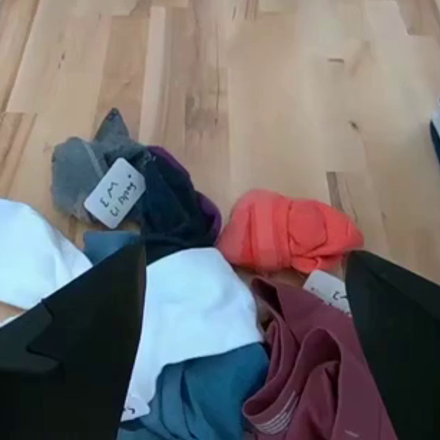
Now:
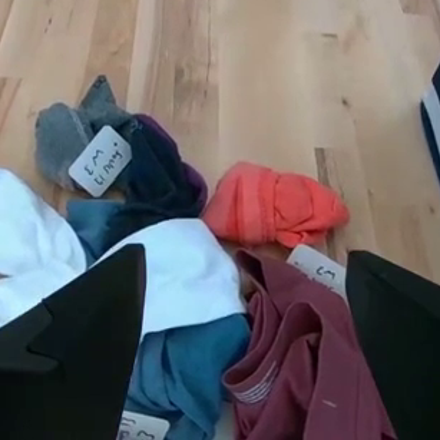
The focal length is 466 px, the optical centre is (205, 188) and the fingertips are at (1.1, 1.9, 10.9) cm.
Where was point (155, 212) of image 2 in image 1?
[170, 243]
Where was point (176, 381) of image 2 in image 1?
[196, 413]
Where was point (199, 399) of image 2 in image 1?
[220, 430]
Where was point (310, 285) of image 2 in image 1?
[327, 311]
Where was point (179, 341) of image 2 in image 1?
[198, 373]
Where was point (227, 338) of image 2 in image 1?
[245, 369]
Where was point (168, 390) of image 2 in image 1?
[188, 422]
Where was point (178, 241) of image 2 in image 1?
[193, 270]
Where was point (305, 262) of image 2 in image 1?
[321, 288]
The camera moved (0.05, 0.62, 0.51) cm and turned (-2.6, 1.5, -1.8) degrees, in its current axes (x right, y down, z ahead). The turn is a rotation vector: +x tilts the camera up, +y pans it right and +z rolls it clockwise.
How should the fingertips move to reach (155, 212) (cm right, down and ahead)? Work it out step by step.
Same point in image 1: (170, 243)
Lens distortion: small
With the camera's turn undone = (170, 243) rotated by (2.6, -1.5, 1.8) degrees = (157, 220)
Shift in y = 220 - 212 = 8 px, too small to triangulate
Depth by eye ~ 33.1 cm
Right of the camera = (x - centre x) * depth / focal length = (155 - 205) * 33.1 / 466 = -3.6 cm
Down from the camera = (y - centre y) * depth / focal length = (212 - 188) * 33.1 / 466 = 1.7 cm
From the fingertips = (right, down, depth) - fingertips = (-3.6, 1.7, 33.1) - (1.1, 1.9, 10.9) = (-4.7, -0.2, 22.2) cm
Would closing now pinch that exact spot? no
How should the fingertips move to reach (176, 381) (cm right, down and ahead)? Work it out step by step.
Same point in image 1: (196, 413)
Lens distortion: small
With the camera's turn undone = (196, 413) rotated by (2.6, -1.5, 1.8) degrees = (177, 387)
Shift in y = 387 - 381 = 6 px, too small to triangulate
Depth by eye ~ 27.9 cm
Right of the camera = (x - centre x) * depth / focal length = (176 - 205) * 27.9 / 466 = -1.7 cm
Down from the camera = (y - centre y) * depth / focal length = (381 - 188) * 27.9 / 466 = 11.6 cm
From the fingertips = (right, down, depth) - fingertips = (-1.7, 11.6, 27.9) - (1.1, 1.9, 10.9) = (-2.8, 9.7, 17.0) cm
Would closing now pinch that exact spot? no
